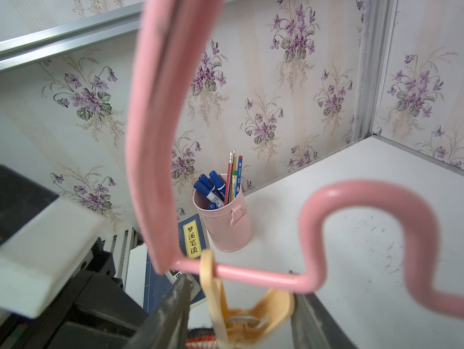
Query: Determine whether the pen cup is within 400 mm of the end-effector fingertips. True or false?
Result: true
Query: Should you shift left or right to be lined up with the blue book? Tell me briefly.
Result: left
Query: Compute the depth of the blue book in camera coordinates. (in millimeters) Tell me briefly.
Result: Estimated at 421 mm.
